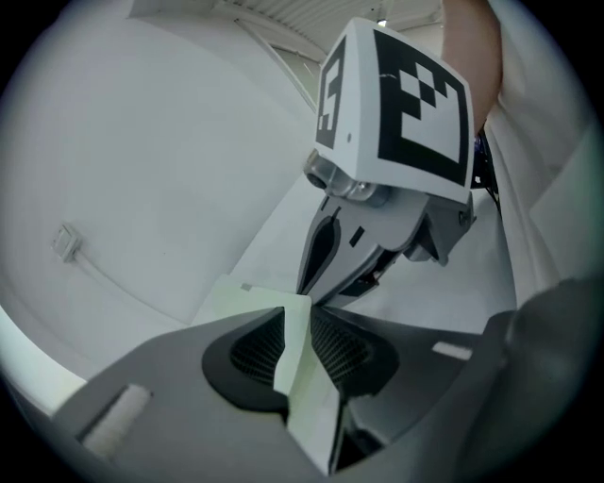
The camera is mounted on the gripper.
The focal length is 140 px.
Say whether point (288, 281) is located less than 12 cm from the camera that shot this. No
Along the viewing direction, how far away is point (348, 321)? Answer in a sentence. Relative to the camera, point (348, 321) sits at a depth of 6.2 cm.
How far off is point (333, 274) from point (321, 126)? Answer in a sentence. Measured point to point, point (321, 126) and point (333, 274) are 11.3 cm apart.
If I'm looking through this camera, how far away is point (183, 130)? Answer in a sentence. Point (183, 130) appears at a camera distance of 38.0 cm.
